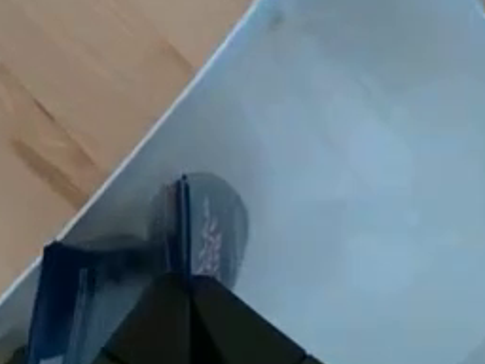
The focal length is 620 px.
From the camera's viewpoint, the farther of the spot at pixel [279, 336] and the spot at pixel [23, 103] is the spot at pixel [23, 103].
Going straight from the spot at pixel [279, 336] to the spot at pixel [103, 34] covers 0.154 m.
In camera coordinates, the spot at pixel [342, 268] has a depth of 0.218 m.
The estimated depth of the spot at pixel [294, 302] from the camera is 0.217 m.
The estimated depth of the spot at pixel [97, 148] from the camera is 0.210 m.
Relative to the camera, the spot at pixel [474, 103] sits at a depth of 0.217 m.
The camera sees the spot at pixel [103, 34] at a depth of 0.208 m.
